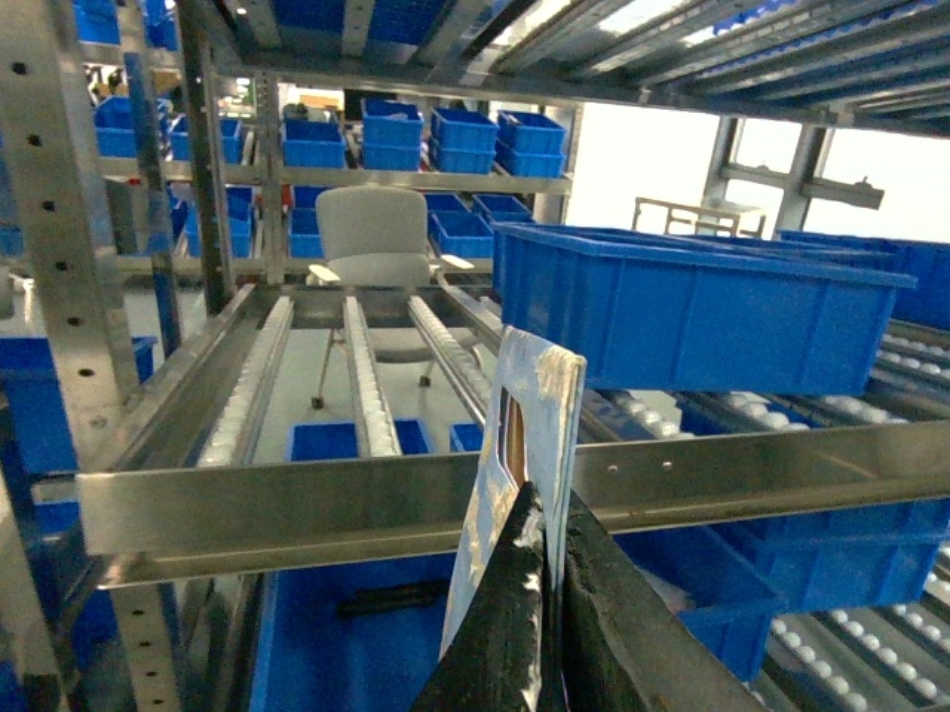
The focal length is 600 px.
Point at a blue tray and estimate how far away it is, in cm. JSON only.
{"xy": [704, 297], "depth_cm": 73.0}
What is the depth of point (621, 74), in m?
1.250
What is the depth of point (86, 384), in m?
0.569
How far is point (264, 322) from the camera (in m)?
1.117
